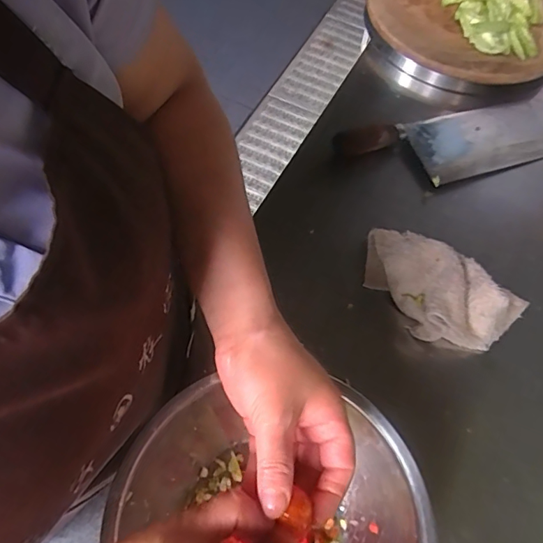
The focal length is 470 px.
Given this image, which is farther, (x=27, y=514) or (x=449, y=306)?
(x=449, y=306)

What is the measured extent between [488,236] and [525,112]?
0.260 m

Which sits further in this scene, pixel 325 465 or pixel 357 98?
pixel 357 98

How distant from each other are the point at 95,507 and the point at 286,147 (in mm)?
1508

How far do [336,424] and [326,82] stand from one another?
5.848ft

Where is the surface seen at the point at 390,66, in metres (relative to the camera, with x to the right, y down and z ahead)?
(0.192, -0.332, 0.742)

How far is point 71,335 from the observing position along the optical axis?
7.77 inches

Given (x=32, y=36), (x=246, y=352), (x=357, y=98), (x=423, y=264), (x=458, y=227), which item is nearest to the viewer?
(x=32, y=36)

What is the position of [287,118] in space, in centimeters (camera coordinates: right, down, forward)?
(6.0, -58.2, 175.2)

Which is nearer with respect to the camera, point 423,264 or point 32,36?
point 32,36

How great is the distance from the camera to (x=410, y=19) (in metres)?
0.739

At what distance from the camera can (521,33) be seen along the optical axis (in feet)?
2.353

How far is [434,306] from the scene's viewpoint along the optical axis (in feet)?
1.579

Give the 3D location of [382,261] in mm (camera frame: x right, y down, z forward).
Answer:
(129, -12, 545)

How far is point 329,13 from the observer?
6.826 feet

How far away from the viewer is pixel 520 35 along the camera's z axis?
0.714 m

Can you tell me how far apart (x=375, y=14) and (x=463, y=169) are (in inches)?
12.14

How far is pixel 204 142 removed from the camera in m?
0.335

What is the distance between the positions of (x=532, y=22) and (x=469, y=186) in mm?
346

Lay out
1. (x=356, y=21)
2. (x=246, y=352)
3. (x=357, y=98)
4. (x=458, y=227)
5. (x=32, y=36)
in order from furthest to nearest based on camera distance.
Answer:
(x=356, y=21)
(x=357, y=98)
(x=458, y=227)
(x=246, y=352)
(x=32, y=36)

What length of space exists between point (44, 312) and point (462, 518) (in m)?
0.438

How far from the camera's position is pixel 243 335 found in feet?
0.996

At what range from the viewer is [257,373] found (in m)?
0.291
